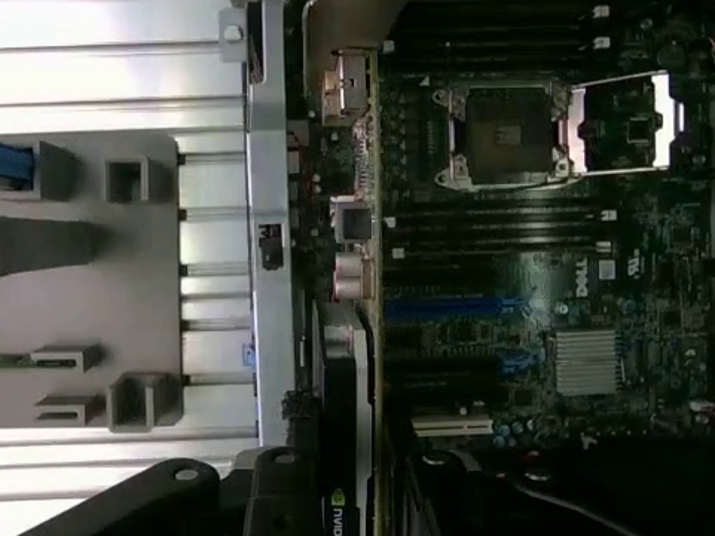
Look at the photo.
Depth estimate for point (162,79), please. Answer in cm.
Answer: 40.1 centimetres
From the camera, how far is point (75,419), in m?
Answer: 0.385 metres
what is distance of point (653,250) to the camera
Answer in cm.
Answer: 42.2 centimetres
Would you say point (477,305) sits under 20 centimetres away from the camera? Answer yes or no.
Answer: No
